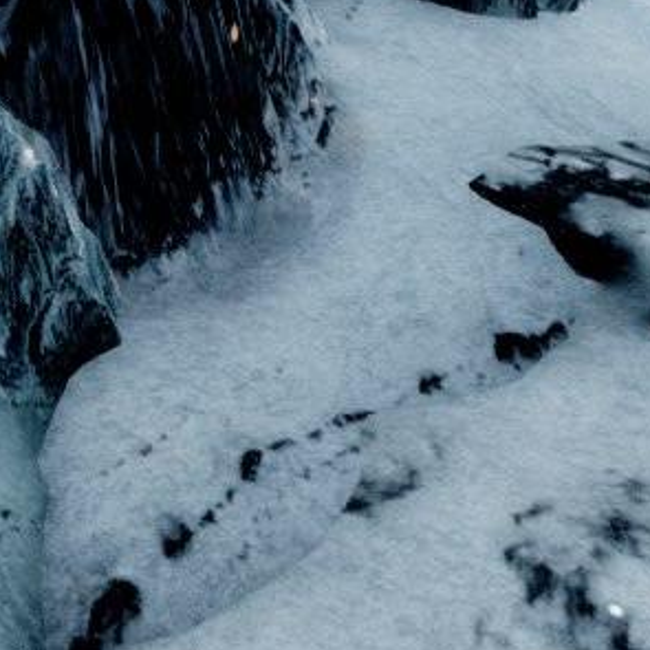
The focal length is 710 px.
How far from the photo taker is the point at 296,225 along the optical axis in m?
5.89

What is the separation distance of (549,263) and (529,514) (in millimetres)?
2596

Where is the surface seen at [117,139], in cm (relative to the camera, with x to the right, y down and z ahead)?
(-142, -127, 463)

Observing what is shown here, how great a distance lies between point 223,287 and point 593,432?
2.75 metres

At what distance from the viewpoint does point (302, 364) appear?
195 inches

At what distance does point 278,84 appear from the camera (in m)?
6.12

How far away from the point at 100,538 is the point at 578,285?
4245mm

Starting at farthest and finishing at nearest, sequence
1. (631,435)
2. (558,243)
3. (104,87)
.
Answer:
(558,243) → (631,435) → (104,87)

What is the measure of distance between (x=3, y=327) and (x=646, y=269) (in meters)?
5.03

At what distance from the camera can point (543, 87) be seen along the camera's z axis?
338 inches

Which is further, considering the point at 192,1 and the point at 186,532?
the point at 192,1

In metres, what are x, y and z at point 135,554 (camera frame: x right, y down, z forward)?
(-0.99, 1.17, 3.70)

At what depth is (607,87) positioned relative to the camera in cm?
914

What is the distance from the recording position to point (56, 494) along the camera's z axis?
12.3 ft

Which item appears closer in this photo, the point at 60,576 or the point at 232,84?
the point at 60,576

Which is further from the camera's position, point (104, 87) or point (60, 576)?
point (104, 87)

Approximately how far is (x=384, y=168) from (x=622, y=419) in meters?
2.94

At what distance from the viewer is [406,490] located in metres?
4.34

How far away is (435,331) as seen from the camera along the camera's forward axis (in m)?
5.39

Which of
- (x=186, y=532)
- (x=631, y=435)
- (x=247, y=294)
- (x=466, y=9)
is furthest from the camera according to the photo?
(x=466, y=9)

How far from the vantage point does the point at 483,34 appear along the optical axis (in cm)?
909

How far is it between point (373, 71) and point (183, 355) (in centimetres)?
450

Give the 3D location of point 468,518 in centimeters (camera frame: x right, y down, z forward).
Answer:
(80, 108, 418)
